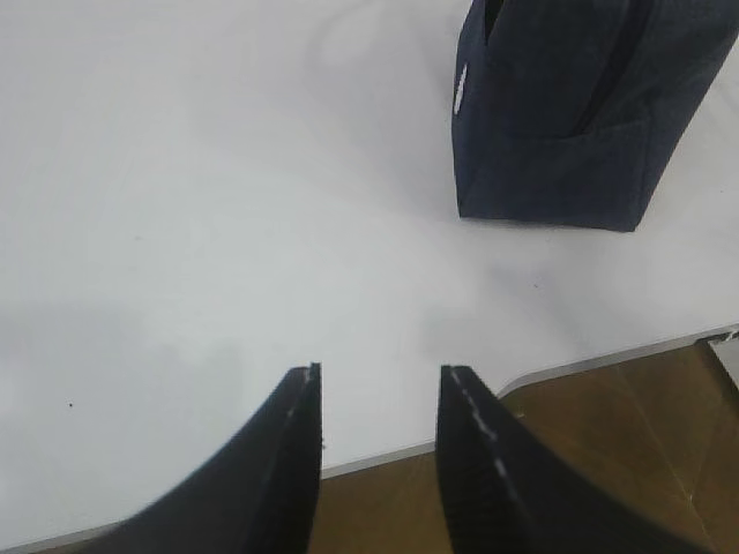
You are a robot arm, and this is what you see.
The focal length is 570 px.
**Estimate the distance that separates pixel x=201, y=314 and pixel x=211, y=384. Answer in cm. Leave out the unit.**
5.4

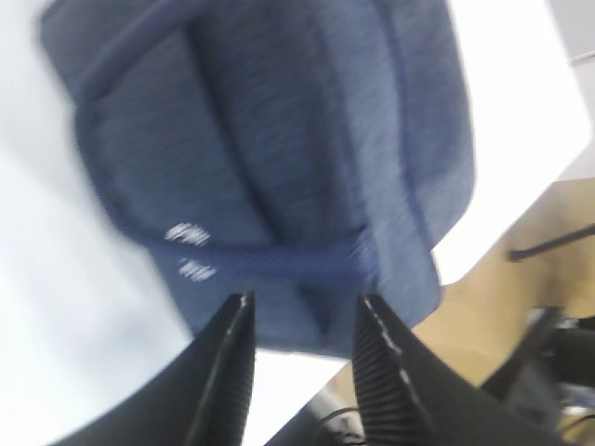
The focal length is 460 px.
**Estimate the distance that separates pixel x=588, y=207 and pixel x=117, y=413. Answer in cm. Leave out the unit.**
271.4

